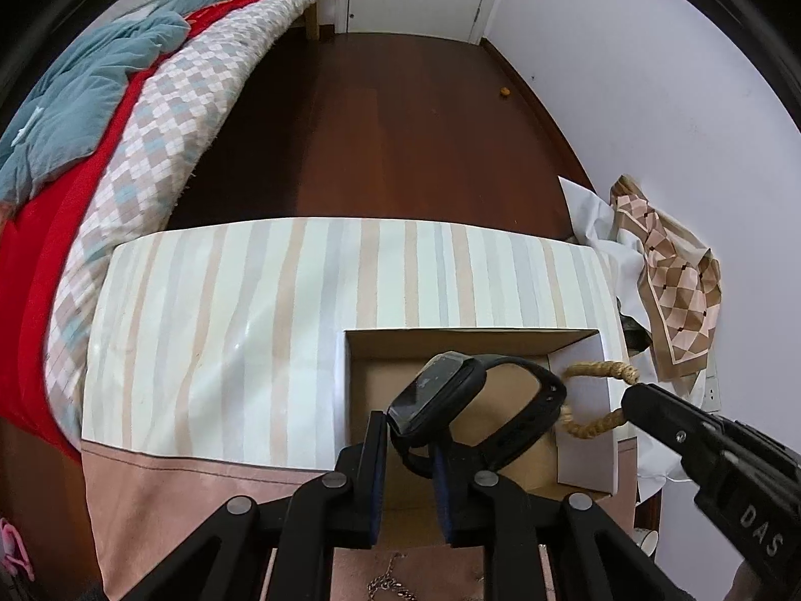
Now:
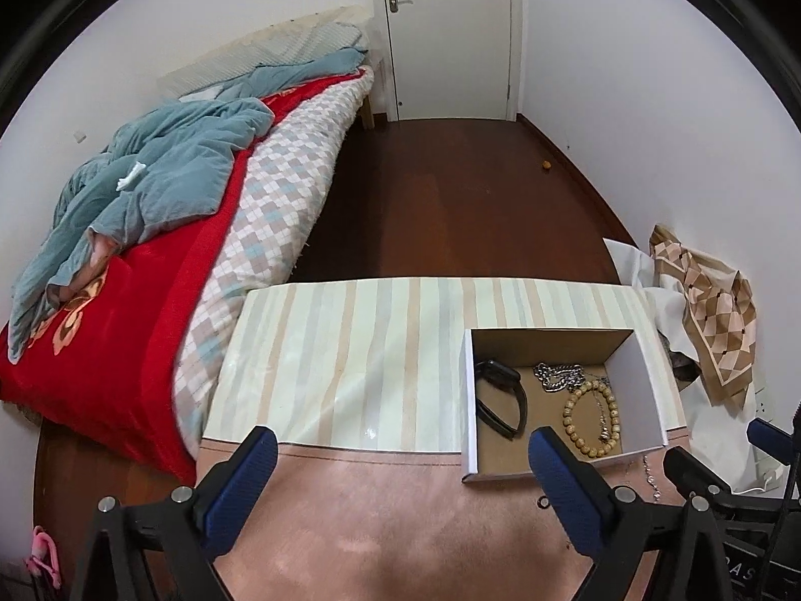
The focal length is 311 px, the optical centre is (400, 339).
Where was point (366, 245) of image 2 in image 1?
[286, 163]
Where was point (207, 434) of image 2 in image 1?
[84, 433]
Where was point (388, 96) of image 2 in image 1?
[339, 8]
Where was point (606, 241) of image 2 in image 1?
[562, 180]
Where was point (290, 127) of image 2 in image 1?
[204, 39]
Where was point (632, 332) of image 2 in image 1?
[596, 331]
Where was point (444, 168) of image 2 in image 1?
[388, 83]
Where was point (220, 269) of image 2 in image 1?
[86, 225]
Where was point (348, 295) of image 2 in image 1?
[214, 246]
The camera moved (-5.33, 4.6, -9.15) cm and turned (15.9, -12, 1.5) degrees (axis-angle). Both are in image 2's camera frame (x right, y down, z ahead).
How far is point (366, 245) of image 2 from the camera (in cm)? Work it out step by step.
In image 1: (286, 163)
Lens distortion: too large to triangulate
Estimated depth ≈ 107.8 cm
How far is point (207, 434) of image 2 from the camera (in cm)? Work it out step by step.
In image 1: (84, 433)
Lens distortion: too large to triangulate
Estimated depth ≈ 29.1 cm
